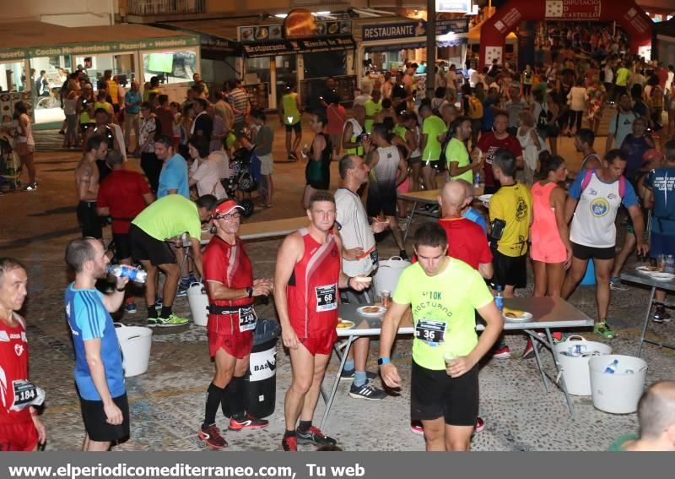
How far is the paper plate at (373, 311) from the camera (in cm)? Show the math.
Opposite edges: (356, 310), (386, 309)
Real span ≈ 22.6 cm
Span in pixels = sqrt((386 - 356)^2 + (310 - 309)^2) = 30 px
Focal length ≈ 960 px
Distance = focal length * real span / span in pixels = 960 * 22.6 / 30 = 723.2 cm
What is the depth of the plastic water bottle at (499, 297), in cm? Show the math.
Opposite edges: (499, 285), (499, 310)
Real span ≈ 19.0 cm
Span in pixels = 310 - 285 = 25 px
Distance = focal length * real span / span in pixels = 960 * 19.0 / 25 = 729.6 cm
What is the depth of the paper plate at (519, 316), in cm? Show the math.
Opposite edges: (503, 315), (532, 317)
Real span ≈ 22.0 cm
Span in pixels = sqrt((532 - 503)^2 + (317 - 315)^2) = 29 px
Distance = focal length * real span / span in pixels = 960 * 22.0 / 29 = 728.3 cm
